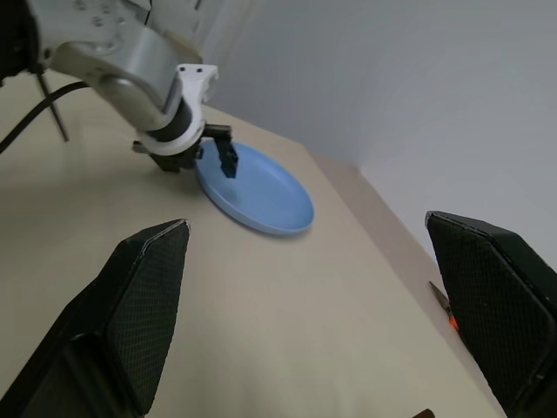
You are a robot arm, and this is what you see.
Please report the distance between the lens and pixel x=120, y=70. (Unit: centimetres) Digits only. 23.1
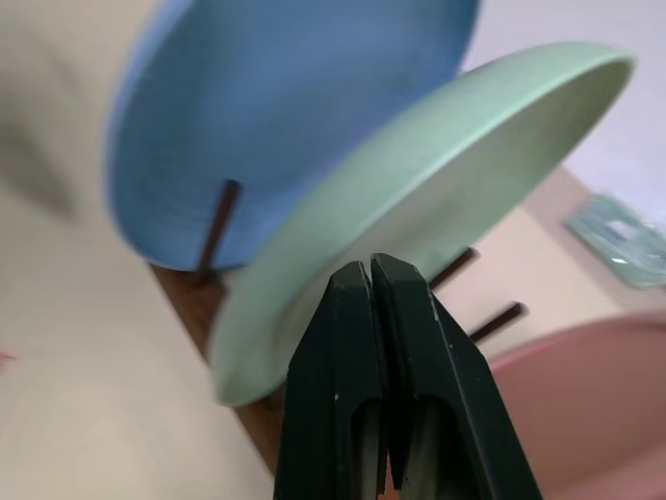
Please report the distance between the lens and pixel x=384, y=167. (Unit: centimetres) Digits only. 8.5
